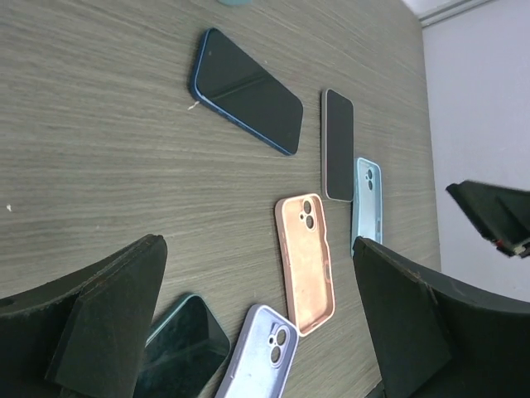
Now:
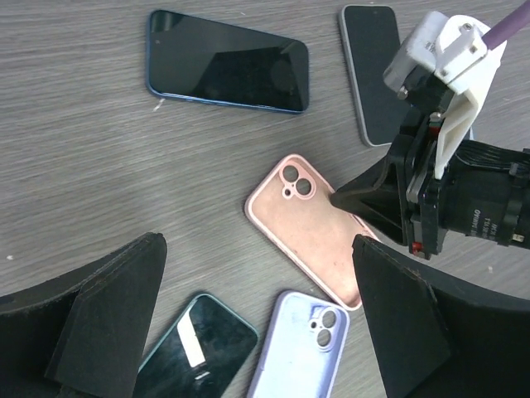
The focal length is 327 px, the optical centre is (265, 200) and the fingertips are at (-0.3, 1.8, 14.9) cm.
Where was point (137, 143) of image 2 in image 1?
[168, 131]
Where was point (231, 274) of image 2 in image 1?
[217, 281]
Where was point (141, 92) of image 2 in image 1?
[182, 88]
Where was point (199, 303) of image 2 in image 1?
[191, 303]
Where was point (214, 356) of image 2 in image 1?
[193, 358]
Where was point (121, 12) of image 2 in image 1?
[182, 15]
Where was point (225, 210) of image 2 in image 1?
[225, 218]
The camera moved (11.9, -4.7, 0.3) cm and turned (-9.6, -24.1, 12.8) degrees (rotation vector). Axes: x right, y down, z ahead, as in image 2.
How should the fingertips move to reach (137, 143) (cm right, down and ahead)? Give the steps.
Same point in image 1: (168, 131)
Lens distortion: small
Without the rotation = (168, 131) rotated by (9.6, 24.1, -12.8) degrees = (287, 84)
Shift in x = 287 − 137 = 150 px
Pixels from centre = 287 − 265 = 22 px
Depth = (focal length × move right − pixels from centre × move ahead) / shift = (327 × 11.9 − 22 × 0.3) / 150 = (3891.3 − 6.6) / 150 = 3884.7 / 150 = 25.9 cm
Right of the camera ≈ -10.3 cm
Down from the camera ≈ -4.6 cm
From the fingertips = (right, down, depth) − fingertips = (-10.3, -4.6, 25.9) − (-0.3, 1.8, 14.9) = (-10.0, -6.4, 11.0) cm
Between the fingers? no
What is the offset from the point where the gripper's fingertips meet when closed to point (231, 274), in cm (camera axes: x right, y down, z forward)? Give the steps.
Same point in image 1: (217, 281)
Lens distortion: small
Without the rotation = (217, 281) rotated by (9.6, 24.1, -12.8) degrees = (369, 219)
Shift in x = 369 − 231 = 138 px
Pixels from centre = 369 − 265 = 104 px
Depth = (focal length × move right − pixels from centre × move ahead) / shift = (327 × 11.9 − 104 × 0.3) / 138 = (3891.3 − 31.2) / 138 = 3860.1 / 138 = 28.0 cm
Right of the camera = (x − centre x) × depth / focal length = (231 − 265) × 28.0 / 327 = -2.9 cm
Down from the camera = (y − centre y) × depth / focal length = (274 − 200) × 28.0 / 327 = 6.3 cm
From the fingertips = (right, down, depth) − fingertips = (-2.9, 6.3, 28.0) − (-0.3, 1.8, 14.9) = (-2.6, 4.5, 13.1) cm
Between the fingers? no
